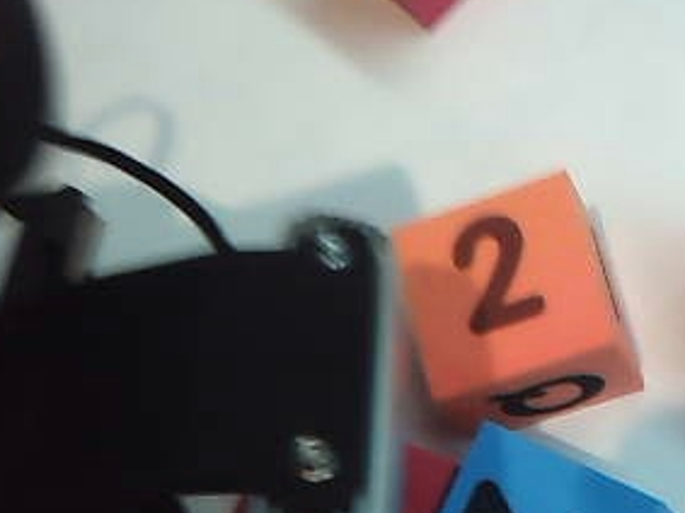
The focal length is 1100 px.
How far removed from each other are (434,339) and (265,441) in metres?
0.113

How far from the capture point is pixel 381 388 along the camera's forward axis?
0.182 metres

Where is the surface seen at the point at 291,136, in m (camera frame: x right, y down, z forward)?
(-0.017, -0.041, 0.385)

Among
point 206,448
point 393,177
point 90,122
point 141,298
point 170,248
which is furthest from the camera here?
point 90,122

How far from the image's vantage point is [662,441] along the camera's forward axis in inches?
11.86

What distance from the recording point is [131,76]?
0.420 metres

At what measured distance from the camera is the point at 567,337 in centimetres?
27.0

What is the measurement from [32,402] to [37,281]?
0.183ft

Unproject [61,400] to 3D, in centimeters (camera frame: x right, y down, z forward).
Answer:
(-4.8, 2.5, 20.2)

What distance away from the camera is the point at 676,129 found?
330 mm

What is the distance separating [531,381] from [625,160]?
91 millimetres

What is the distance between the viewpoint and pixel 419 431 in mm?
329

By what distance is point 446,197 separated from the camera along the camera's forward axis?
1.161ft

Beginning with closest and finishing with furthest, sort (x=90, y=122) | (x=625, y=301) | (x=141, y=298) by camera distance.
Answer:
(x=141, y=298) < (x=625, y=301) < (x=90, y=122)

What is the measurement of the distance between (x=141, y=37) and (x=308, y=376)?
268mm

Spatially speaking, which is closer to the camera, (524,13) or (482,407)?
(482,407)

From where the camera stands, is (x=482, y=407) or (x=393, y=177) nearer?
(x=482, y=407)

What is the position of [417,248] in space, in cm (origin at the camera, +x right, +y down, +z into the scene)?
(2.0, -0.2, 29.4)

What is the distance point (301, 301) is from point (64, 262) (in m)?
0.089

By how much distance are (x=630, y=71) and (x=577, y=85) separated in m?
0.018

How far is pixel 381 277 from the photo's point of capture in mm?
198

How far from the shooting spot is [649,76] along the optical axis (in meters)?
0.339

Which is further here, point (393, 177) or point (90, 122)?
point (90, 122)
